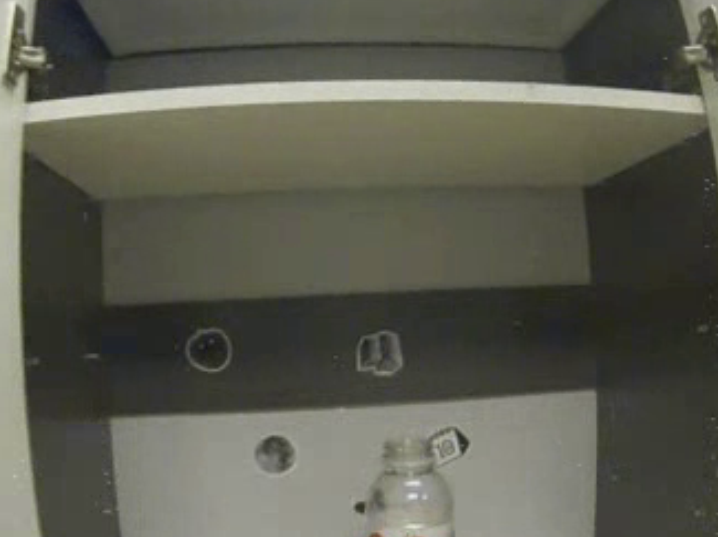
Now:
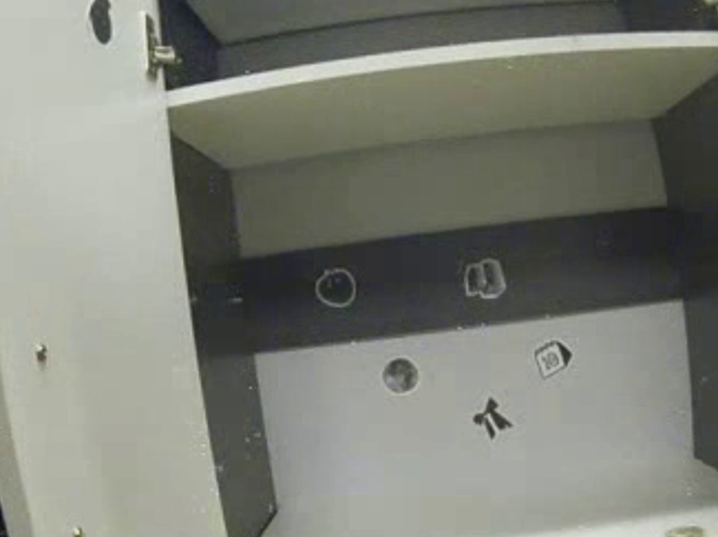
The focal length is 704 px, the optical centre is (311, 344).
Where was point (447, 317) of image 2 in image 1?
[333, 392]
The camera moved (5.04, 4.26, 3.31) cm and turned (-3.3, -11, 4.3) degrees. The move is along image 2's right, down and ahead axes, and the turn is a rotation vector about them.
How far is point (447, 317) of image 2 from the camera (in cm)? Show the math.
In image 1: (333, 392)
Lens distortion: too large to triangulate
Estimated depth ≈ 70.2 cm
